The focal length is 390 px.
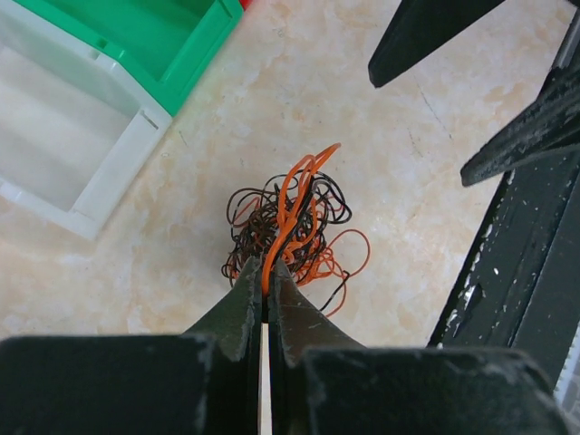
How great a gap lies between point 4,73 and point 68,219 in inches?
6.51

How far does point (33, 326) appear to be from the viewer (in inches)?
11.91

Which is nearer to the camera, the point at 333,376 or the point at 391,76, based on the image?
the point at 333,376

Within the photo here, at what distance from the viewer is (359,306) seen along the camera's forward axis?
0.356 m

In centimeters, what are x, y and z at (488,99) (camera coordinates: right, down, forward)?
(20.5, -12.3, 41.7)

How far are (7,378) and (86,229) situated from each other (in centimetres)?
28.7

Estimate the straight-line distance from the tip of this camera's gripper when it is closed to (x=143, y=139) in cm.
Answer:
20.9

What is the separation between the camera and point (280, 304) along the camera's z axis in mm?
102

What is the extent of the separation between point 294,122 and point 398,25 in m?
0.224

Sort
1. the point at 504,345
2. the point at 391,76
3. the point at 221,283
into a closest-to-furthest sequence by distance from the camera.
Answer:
1. the point at 391,76
2. the point at 221,283
3. the point at 504,345

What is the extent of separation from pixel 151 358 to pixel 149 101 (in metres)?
0.304

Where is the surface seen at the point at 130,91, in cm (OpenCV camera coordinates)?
(-12.0, -9.4, 28.7)

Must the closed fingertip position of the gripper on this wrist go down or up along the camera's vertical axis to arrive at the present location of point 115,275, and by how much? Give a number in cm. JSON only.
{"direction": "down", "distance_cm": 2.9}

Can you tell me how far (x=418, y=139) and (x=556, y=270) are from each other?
18.4 cm

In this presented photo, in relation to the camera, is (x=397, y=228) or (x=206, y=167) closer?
(x=206, y=167)

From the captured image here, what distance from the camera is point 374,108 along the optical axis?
0.391 m

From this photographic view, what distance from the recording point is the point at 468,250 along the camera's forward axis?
0.386 metres

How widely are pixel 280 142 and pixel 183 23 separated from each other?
14.8 centimetres

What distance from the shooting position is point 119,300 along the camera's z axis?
31.8 cm

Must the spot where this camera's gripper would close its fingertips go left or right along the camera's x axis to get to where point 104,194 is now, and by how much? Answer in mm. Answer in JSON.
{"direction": "left", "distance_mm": 134}

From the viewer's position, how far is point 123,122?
339 mm

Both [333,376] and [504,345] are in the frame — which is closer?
[333,376]

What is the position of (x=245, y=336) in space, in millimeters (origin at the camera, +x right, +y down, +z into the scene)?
(-9, 25, 80)

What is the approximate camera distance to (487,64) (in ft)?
1.392

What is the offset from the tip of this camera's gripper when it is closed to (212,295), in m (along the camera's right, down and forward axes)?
(-0.058, 0.048, 0.184)

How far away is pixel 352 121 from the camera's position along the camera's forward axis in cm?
38.4

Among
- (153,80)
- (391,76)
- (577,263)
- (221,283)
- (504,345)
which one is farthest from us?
(577,263)
